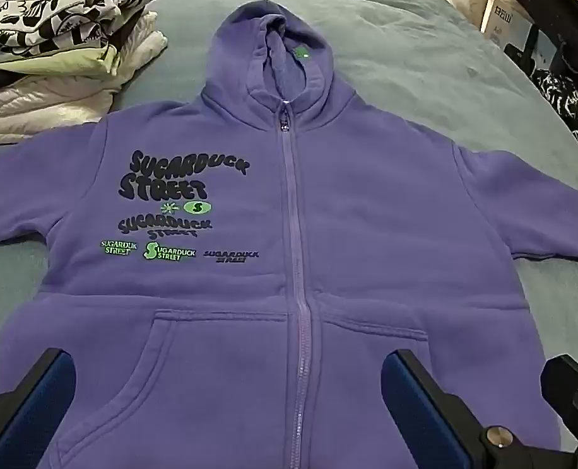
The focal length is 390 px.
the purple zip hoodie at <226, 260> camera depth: 354 millimetres
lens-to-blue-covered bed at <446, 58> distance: 713 millimetres
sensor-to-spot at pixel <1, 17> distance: 349 millimetres
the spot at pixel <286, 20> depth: 613 millimetres
